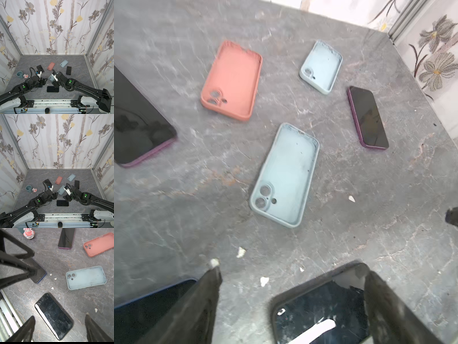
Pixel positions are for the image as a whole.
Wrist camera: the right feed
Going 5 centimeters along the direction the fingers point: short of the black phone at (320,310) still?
yes
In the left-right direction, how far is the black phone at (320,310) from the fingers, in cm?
right: 4 centimeters
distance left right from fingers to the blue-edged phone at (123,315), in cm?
left: 15 centimeters
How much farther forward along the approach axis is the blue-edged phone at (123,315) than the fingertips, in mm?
37 millimeters
